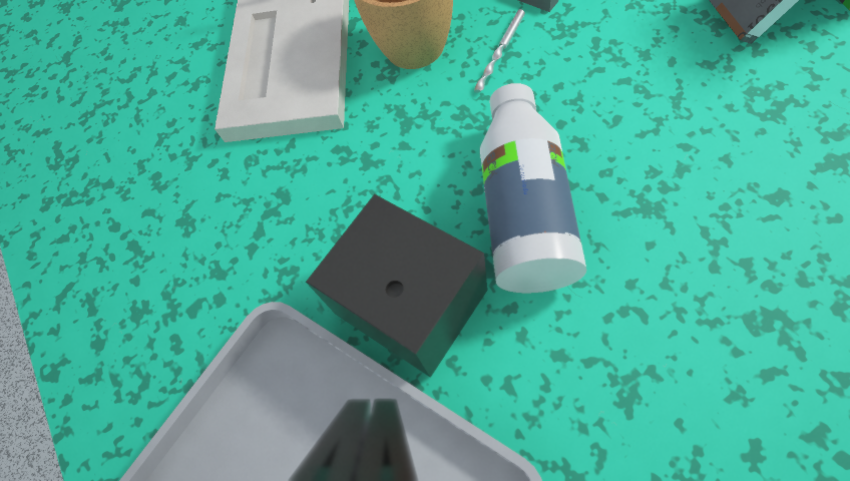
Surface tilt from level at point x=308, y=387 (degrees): 0 deg
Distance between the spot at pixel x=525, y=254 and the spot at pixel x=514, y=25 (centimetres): 22.4 centimetres
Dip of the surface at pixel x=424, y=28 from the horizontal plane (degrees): 84 deg
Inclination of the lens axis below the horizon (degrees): 63 deg
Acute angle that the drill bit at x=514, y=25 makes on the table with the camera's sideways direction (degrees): 63 deg
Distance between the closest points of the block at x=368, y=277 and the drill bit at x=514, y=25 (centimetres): 13.2 centimetres
